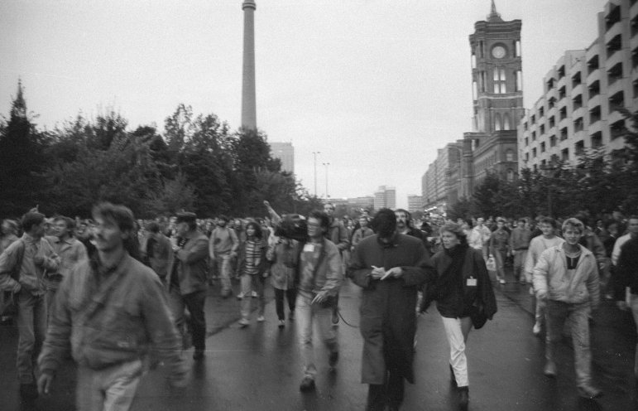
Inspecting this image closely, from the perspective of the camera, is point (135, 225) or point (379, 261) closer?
point (135, 225)

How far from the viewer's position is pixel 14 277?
5.32 meters

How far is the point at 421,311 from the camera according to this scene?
5.26 m

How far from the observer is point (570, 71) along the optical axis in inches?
2108

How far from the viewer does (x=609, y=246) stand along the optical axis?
12.7 metres

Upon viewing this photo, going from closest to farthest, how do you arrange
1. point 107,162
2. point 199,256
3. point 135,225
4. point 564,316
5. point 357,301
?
point 135,225 < point 564,316 < point 199,256 < point 357,301 < point 107,162

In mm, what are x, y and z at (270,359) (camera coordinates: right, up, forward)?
(-614, -1930, 6469)

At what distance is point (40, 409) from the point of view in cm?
463

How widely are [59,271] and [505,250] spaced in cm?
1521

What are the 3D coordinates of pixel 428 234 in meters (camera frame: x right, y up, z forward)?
(2.57, -0.69, 12.09)

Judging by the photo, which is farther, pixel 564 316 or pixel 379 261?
pixel 564 316

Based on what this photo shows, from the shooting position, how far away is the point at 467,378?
17.5ft

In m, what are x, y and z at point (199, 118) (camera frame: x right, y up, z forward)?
(-10.64, 7.80, 45.94)

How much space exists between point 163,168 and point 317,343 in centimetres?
3508

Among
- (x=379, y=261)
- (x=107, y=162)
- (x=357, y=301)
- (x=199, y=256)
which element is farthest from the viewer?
(x=107, y=162)

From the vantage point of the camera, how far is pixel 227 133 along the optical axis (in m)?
49.2

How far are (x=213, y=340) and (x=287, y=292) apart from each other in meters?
1.72

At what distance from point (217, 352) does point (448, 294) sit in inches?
128

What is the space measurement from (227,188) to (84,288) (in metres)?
42.7

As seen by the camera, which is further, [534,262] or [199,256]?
[534,262]

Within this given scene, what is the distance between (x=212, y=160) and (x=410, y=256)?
131 feet

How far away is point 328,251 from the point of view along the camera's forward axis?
592 centimetres

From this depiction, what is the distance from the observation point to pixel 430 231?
12.5 meters
